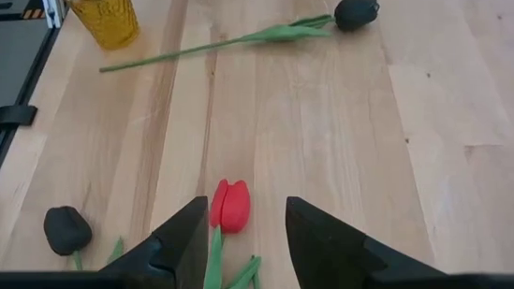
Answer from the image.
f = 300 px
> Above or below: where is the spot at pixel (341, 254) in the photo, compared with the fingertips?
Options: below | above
below
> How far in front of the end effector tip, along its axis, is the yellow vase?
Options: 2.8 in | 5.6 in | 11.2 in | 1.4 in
11.2 in
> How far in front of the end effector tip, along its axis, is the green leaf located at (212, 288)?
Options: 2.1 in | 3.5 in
3.5 in
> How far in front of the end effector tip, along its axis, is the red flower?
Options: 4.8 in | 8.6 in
4.8 in
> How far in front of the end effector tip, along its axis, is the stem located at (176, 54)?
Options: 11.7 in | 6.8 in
11.7 in
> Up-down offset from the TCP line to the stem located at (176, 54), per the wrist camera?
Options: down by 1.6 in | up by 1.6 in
up by 1.6 in
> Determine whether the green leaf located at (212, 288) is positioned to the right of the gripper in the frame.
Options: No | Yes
No
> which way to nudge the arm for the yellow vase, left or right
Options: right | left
left
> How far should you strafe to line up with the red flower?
left by 0.1 in
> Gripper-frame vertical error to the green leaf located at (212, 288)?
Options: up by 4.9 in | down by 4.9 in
down by 4.9 in
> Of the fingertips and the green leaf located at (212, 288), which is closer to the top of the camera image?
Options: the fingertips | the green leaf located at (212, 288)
the fingertips
